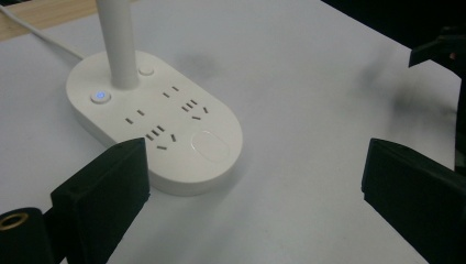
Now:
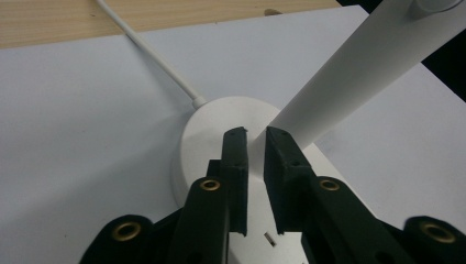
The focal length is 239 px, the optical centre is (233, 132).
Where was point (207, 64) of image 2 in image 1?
[101, 40]
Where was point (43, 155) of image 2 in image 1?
out of view
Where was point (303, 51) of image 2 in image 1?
[191, 14]
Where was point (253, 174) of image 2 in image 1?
[118, 91]
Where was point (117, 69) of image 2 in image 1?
[28, 56]
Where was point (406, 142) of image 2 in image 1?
[285, 61]
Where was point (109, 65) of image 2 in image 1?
[21, 55]
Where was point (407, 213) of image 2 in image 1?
[276, 107]
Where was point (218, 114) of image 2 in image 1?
[93, 63]
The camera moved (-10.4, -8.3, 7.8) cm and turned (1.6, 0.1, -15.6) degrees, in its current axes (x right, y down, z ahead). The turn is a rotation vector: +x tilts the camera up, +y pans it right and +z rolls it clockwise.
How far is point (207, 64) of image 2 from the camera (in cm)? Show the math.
Match in image 1: (101, 40)
Lens distortion: small
Without the rotation = (101, 40) rotated by (-1.6, -0.1, 15.6) degrees = (130, 16)
Parallax in x = 130 - 207 = -77 px
Pixels from centre = 130 - 233 = -103 px
Depth = (focal length * move right - pixels from centre * move ahead) / parallax = (239 * (-10.4) - (-103) * 7.8) / (-77) = (-2485.6 - (-803.4)) / (-77) = -1682.2 / (-77) = 21.8 cm
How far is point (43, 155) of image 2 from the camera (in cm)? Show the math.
Match in image 1: out of view, so can't triangulate
Depth ~ 13.1 cm
